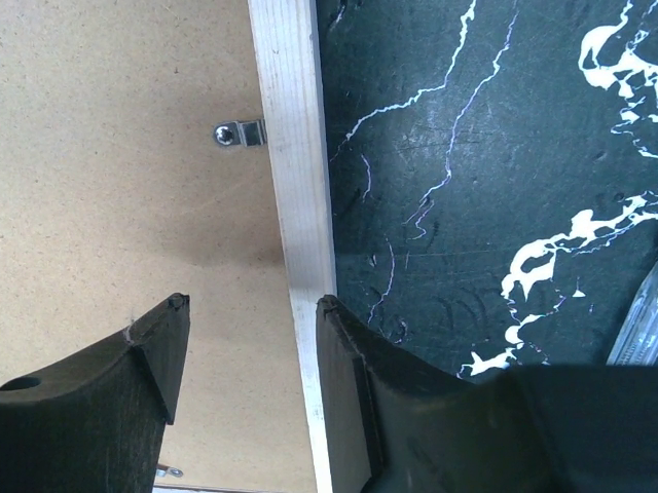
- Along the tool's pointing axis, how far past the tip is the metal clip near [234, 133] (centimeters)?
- 3.3 centimeters.
